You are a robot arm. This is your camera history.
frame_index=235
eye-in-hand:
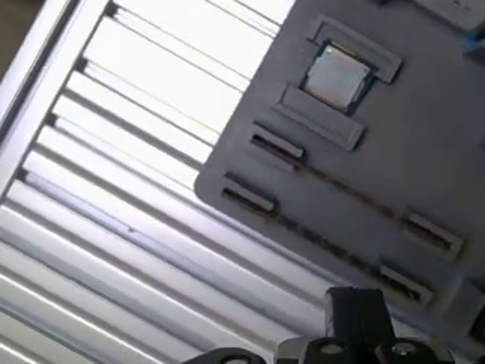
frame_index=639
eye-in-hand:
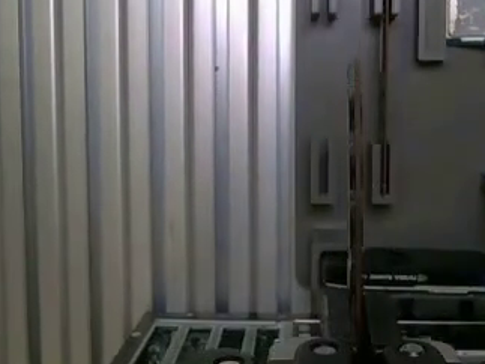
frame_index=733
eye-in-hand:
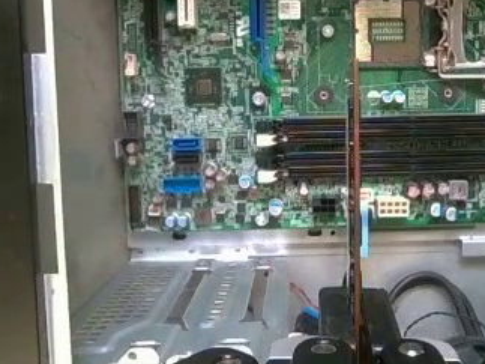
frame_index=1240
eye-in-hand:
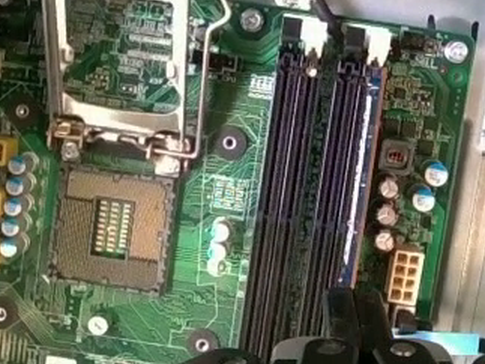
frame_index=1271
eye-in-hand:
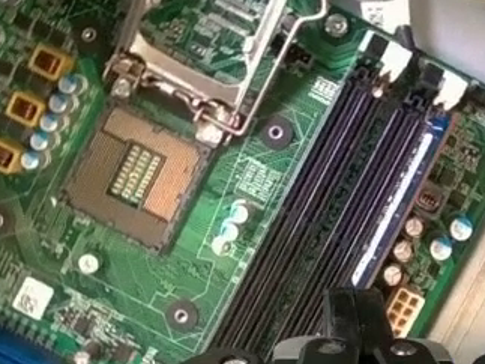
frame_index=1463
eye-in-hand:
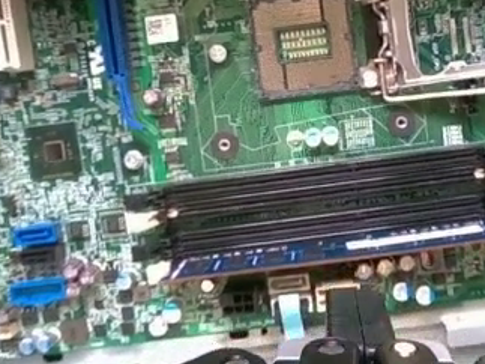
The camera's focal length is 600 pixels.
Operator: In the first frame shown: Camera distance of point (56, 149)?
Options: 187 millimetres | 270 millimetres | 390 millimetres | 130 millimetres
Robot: 390 millimetres
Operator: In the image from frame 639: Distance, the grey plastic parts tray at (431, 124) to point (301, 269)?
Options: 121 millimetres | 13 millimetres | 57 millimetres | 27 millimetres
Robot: 121 millimetres
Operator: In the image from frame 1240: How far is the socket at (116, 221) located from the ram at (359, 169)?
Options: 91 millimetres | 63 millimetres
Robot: 91 millimetres
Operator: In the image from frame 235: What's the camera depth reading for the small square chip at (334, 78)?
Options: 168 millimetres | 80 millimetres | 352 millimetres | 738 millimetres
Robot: 352 millimetres
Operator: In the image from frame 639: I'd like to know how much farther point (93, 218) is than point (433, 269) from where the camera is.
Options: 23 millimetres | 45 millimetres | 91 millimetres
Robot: 91 millimetres
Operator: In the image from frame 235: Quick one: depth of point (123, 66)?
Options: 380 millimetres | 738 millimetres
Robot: 380 millimetres
